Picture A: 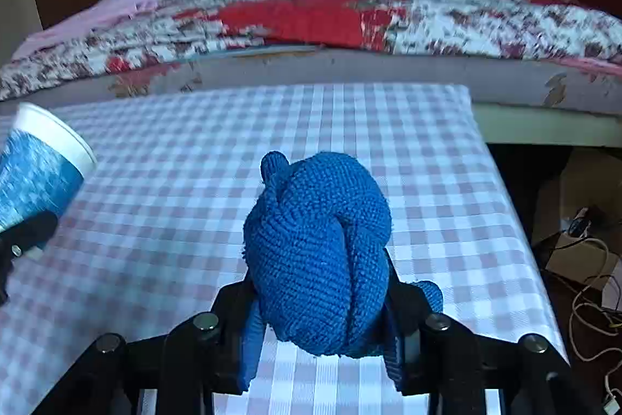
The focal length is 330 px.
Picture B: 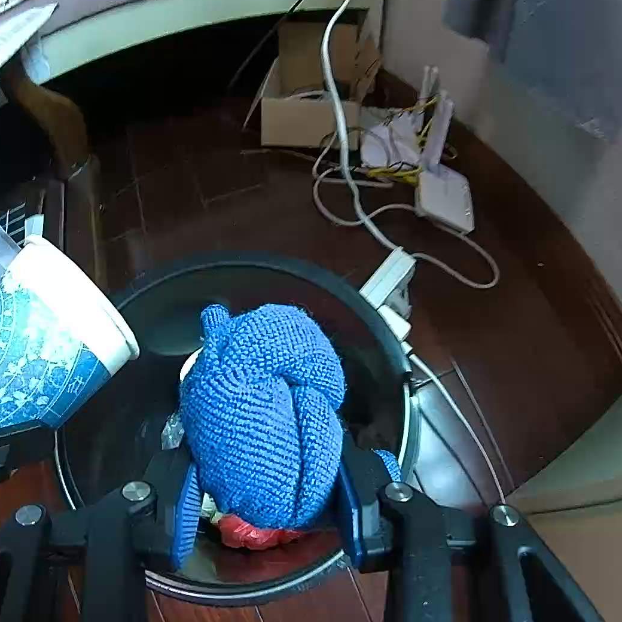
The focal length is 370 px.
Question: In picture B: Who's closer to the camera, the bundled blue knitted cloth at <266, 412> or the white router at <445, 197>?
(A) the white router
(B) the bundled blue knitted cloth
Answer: B

